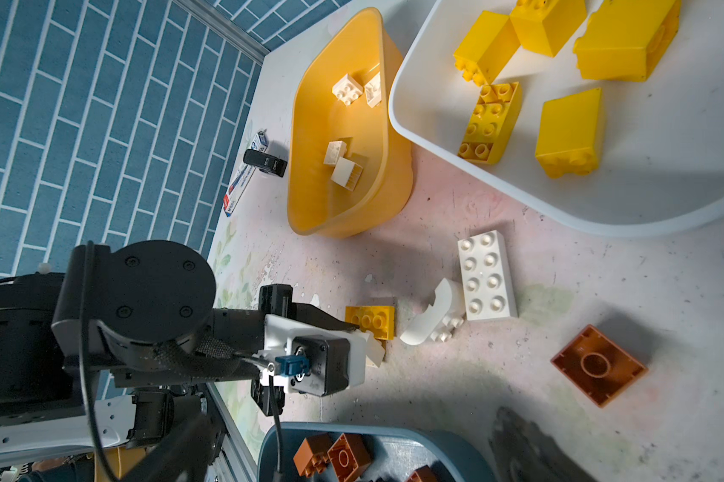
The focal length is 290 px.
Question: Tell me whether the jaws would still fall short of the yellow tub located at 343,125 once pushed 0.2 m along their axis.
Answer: Yep

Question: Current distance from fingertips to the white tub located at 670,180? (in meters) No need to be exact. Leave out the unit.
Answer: 0.23

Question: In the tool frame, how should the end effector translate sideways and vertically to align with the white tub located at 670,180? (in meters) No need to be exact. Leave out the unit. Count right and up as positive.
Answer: [0.20, 0.05]

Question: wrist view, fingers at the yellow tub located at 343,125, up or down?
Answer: up

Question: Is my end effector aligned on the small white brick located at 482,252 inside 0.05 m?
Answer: Nope

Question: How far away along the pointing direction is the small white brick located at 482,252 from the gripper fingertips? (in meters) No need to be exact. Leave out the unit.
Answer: 0.14

